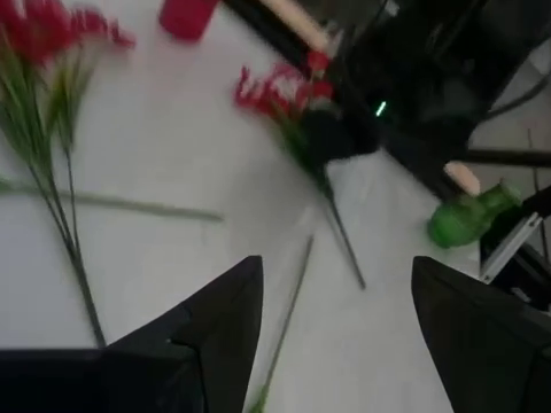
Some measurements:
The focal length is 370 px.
**Question:** Is the point at <367, 30> at less than 900 mm from the camera?
**Answer:** yes

**Question:** Estimate the distance from the camera to the point at <373, 189>. Tell me briefly.
**Answer:** Close to 566 mm.

**Question:** How far back from the point at <121, 240> is the point at <358, 141> along the optical axis? Tell me briefly.
**Answer:** Roughly 78 mm farther from the camera.

